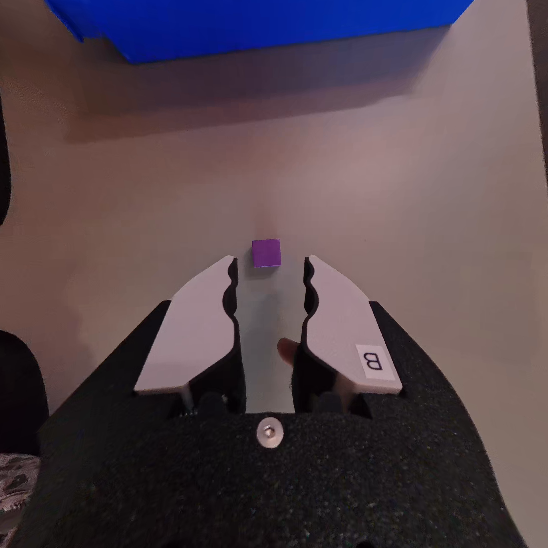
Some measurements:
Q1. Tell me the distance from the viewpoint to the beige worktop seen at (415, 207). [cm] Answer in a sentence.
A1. The beige worktop seen at (415, 207) sits 19.1 centimetres from the camera.

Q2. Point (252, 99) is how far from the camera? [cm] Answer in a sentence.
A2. In this image, the depth of point (252, 99) is roughly 18.8 centimetres.

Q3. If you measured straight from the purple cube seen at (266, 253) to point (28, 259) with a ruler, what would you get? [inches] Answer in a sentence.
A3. The segment joining the purple cube seen at (266, 253) and point (28, 259) has a length of 7.6 inches.

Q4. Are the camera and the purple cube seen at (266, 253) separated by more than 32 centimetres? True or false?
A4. False.

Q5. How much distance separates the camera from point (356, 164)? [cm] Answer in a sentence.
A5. The distance between the lens and point (356, 164) is 19.0 centimetres.

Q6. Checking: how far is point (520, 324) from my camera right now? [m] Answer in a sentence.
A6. The estimated depth of point (520, 324) from the camera is 0.193 metres.

